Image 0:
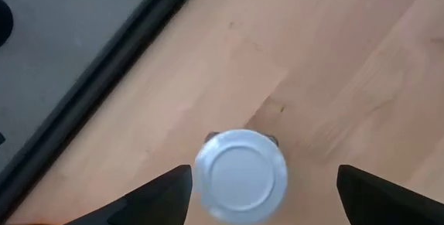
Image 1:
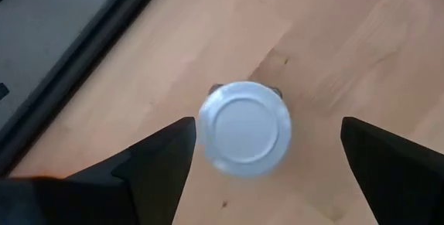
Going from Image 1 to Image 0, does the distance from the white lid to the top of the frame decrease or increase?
Increase

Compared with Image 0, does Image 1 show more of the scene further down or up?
Down

